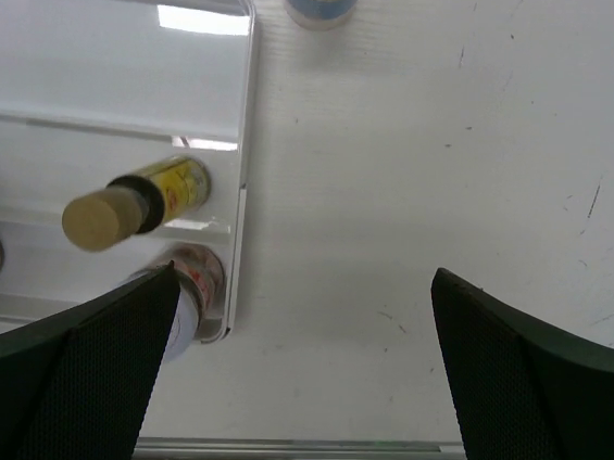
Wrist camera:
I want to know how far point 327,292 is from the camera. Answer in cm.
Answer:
38.6 centimeters
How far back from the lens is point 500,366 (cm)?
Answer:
9.1 centimeters
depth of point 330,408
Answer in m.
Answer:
0.419 meters
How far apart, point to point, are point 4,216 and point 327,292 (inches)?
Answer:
11.1 inches
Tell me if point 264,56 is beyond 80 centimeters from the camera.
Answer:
no
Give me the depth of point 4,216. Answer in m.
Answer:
0.364 meters
